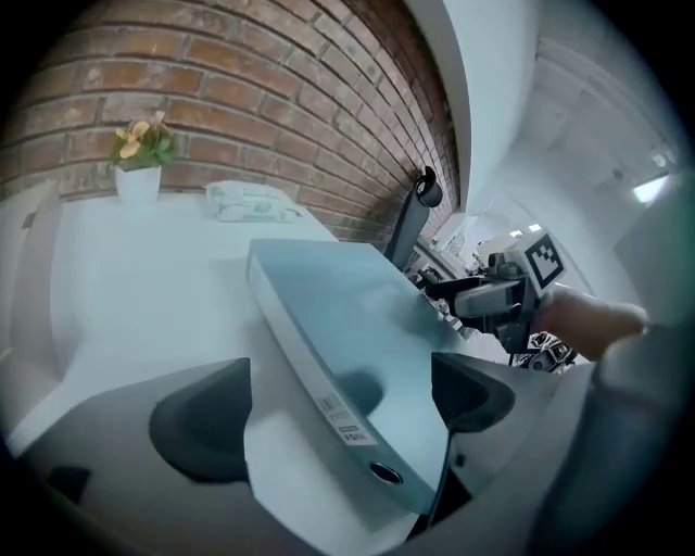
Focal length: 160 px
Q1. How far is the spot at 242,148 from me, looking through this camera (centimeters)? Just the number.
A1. 25.8

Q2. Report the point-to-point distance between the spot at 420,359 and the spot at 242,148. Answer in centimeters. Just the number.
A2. 47.2

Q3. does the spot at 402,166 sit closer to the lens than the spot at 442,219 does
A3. yep

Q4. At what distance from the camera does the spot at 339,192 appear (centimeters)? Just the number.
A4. 53.8

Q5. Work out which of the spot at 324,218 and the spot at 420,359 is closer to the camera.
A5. spot at 420,359

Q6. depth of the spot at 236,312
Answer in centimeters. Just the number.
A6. 14.8

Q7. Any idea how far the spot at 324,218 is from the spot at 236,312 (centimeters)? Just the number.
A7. 51.2

